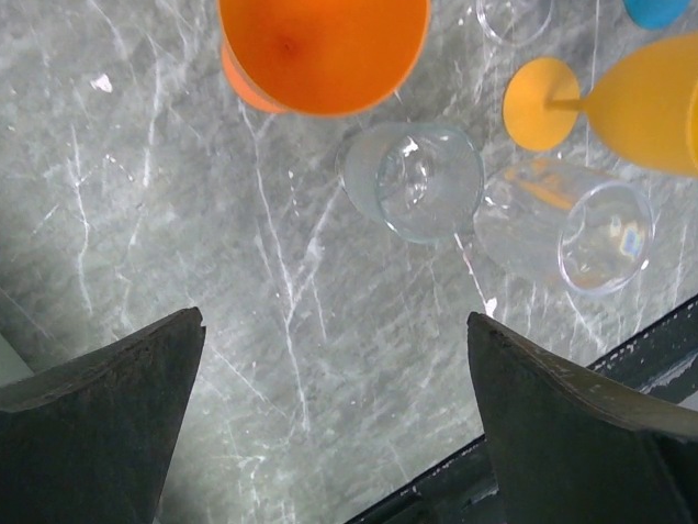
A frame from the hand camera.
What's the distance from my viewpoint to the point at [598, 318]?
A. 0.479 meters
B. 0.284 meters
A
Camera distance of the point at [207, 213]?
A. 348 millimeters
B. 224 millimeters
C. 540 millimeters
A
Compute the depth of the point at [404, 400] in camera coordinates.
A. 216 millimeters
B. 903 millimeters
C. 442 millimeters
C
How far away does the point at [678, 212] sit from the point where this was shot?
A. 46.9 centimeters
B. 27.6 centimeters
A
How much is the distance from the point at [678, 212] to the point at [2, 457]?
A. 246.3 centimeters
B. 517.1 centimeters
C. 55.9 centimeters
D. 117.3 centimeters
C
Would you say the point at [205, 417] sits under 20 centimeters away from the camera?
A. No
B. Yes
A
